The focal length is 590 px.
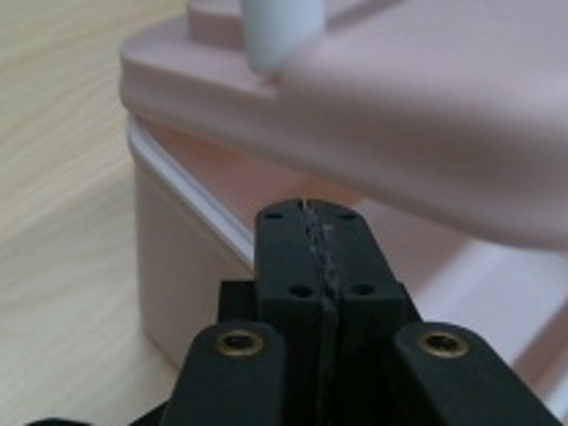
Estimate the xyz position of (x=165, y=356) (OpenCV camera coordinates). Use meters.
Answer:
(-0.056, 0.067, 0.275)

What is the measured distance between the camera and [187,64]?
0.502ft

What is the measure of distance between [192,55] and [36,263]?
0.186 m

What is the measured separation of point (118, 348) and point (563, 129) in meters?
0.232

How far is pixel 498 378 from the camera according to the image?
68 millimetres

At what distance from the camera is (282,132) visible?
13.4 centimetres

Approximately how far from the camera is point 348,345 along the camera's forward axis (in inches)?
3.18

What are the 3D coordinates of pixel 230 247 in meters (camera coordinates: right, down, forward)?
(-0.015, 0.010, 0.168)

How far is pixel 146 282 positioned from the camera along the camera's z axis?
245 millimetres

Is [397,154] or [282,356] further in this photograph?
[397,154]

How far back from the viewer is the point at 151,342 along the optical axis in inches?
11.08

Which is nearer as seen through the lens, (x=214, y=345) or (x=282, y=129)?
(x=214, y=345)

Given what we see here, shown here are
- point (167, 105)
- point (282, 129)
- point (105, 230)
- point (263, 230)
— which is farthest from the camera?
point (105, 230)

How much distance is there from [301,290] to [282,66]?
0.060m

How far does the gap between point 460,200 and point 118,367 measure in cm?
20.7

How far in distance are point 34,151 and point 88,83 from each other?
7.1 cm

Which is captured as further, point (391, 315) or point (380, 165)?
point (380, 165)

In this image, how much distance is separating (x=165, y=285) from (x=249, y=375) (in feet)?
0.558

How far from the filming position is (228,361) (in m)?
0.069

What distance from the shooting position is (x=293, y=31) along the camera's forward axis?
0.402ft

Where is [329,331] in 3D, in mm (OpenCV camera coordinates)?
(6, 16, 82)

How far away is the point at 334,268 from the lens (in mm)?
90

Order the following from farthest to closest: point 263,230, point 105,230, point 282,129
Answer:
point 105,230, point 282,129, point 263,230
